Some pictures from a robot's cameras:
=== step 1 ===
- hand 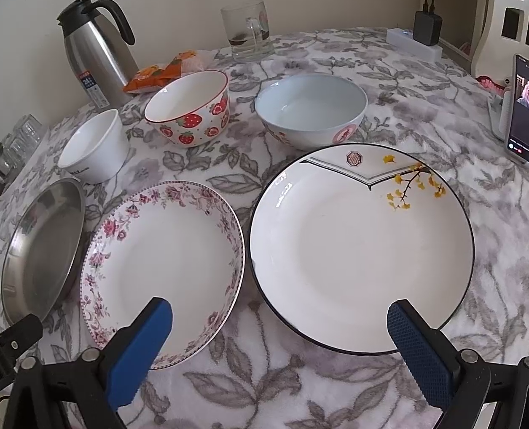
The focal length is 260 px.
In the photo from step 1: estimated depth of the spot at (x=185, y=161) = 303mm
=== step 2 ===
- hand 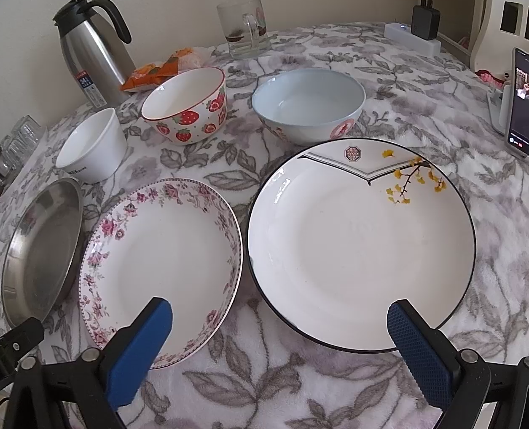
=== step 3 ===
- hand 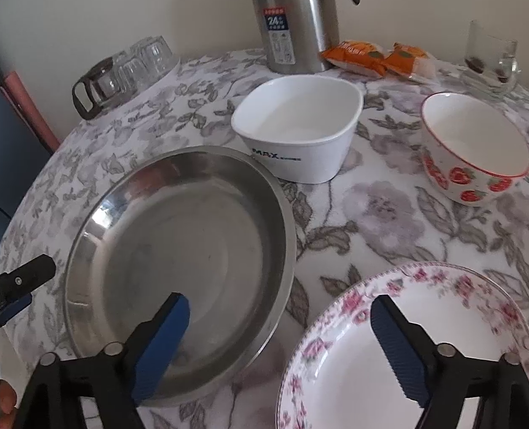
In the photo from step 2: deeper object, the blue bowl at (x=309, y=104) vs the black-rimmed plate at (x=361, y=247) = the blue bowl
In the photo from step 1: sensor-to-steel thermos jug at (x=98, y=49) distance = 351mm
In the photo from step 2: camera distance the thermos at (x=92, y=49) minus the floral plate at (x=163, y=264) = 115mm
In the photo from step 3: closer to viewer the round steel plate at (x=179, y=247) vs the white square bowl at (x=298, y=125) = the round steel plate
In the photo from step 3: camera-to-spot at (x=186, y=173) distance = 260mm
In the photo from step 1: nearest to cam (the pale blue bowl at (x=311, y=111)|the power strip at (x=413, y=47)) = the pale blue bowl
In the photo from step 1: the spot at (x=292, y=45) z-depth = 440mm
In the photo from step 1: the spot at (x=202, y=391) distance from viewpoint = 165mm
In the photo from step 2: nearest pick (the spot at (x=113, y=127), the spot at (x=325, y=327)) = the spot at (x=325, y=327)
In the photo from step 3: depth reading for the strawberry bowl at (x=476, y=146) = 199mm
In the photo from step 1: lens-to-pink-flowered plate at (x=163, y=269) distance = 228mm
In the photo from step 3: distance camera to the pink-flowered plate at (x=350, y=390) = 130mm
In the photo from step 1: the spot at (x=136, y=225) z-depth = 258mm
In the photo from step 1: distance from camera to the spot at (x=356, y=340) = 149mm
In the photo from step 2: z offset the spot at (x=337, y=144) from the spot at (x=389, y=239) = 32mm
